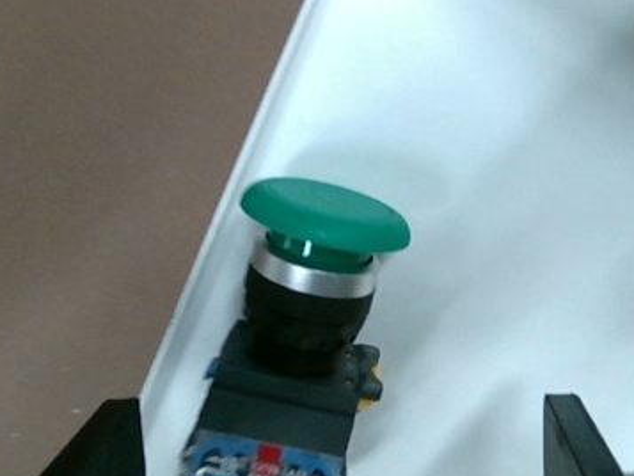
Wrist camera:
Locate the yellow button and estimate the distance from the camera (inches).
not in view
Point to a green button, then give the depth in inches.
(304, 345), 6.1 inches
